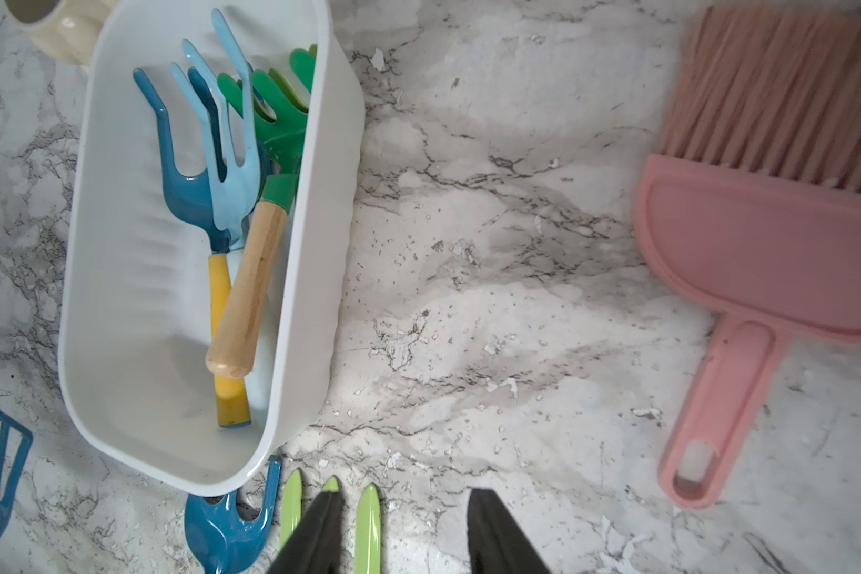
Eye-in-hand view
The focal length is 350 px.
From the fingertips, how far forward (along the gripper axis) is the white storage box @ [134, 328]?

14.7cm

Which one's closer to my fingers, the wooden handle @ [252, 278] or the light blue rake @ [233, 180]?

the wooden handle

How far should you strafe to line up with the dark blue rake @ [186, 191]?

left: 13.2cm

Still short of the pink hand brush @ [763, 245] after the jaws advance 12cm straight ahead? Return a boolean.

false

